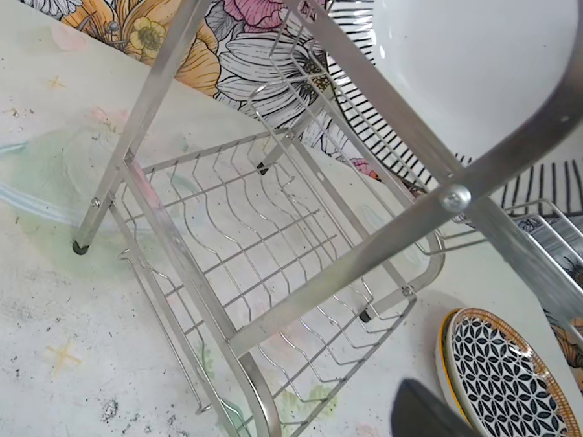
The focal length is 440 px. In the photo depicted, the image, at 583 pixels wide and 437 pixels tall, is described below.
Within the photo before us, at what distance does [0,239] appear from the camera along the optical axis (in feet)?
1.211

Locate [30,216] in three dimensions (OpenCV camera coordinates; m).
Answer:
(-0.263, 0.001, 0.398)

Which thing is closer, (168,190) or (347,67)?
(347,67)

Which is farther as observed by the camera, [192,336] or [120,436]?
[192,336]

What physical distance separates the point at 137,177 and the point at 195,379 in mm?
209

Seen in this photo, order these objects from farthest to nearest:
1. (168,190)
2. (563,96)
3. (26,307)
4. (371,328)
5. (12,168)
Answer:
(371,328)
(168,190)
(12,168)
(26,307)
(563,96)

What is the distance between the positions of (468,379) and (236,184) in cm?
38.0

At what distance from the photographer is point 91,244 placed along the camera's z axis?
428 mm

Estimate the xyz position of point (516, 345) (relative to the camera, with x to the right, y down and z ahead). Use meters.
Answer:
(0.298, 0.159, 0.739)

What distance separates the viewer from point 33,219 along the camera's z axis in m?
0.399

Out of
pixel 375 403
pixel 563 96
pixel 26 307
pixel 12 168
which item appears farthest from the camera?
pixel 375 403

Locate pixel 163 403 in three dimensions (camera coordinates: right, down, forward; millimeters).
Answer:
(-119, 157, 403)

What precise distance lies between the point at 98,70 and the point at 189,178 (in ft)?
0.653

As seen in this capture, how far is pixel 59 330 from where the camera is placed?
369mm

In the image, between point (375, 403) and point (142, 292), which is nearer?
point (142, 292)

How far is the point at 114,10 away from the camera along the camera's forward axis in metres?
0.561

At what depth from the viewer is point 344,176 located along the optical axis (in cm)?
79.1

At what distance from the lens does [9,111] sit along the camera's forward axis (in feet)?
1.433

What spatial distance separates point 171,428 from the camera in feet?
1.308

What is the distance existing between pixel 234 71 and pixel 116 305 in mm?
392

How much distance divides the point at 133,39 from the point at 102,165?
0.224 m

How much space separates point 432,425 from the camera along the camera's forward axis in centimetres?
9.8

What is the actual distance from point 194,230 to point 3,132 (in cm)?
24.6
